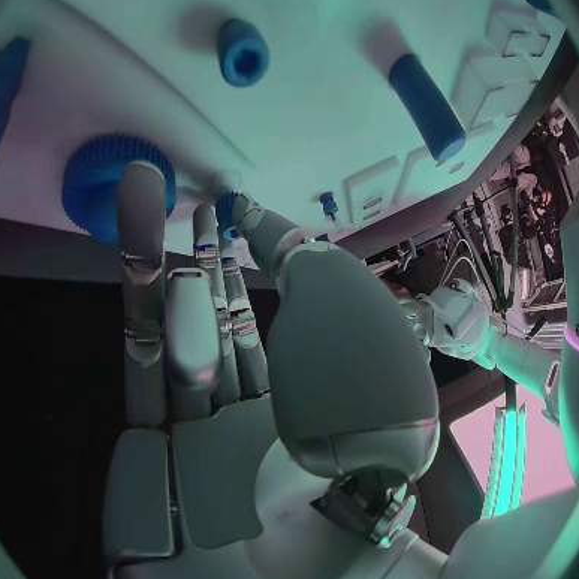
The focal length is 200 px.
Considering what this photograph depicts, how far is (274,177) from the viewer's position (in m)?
0.126

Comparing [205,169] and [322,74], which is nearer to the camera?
[322,74]

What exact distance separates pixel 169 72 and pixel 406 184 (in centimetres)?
22.5

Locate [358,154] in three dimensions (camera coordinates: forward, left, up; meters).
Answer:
(0.128, -0.051, 0.077)

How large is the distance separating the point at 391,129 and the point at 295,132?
71 millimetres

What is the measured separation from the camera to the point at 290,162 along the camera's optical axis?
11.5 centimetres

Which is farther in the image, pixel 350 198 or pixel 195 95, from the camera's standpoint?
pixel 350 198

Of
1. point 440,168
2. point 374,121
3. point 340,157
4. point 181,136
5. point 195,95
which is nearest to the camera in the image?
point 195,95

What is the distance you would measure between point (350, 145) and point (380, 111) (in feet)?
0.096

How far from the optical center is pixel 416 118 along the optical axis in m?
0.062

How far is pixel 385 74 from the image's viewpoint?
6.4cm

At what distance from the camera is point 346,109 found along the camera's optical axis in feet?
0.272

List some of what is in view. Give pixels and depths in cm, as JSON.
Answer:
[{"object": "blue gear", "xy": [108, 183], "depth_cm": 6.1}]

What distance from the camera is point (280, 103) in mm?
70

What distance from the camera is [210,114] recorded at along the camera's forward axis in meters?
0.062

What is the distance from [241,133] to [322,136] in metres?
0.047

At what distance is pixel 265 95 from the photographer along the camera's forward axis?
64mm

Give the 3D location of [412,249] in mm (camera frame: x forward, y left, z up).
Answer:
(1207, -825, 208)
